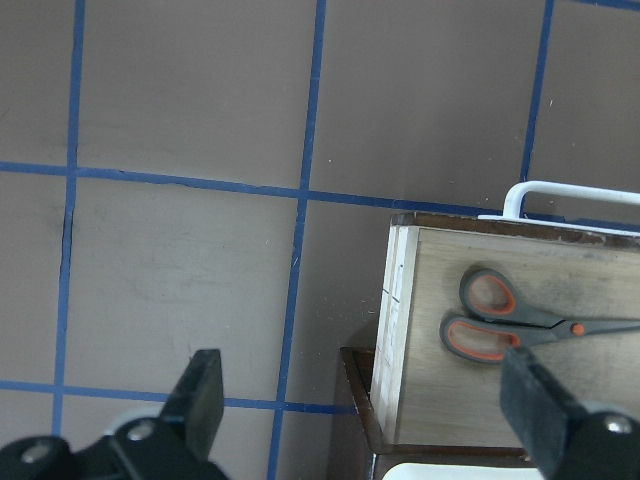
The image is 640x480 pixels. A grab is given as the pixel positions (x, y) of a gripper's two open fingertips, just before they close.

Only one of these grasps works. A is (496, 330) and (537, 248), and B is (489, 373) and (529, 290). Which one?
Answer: B

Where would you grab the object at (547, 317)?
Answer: [[484, 377], [531, 289]]

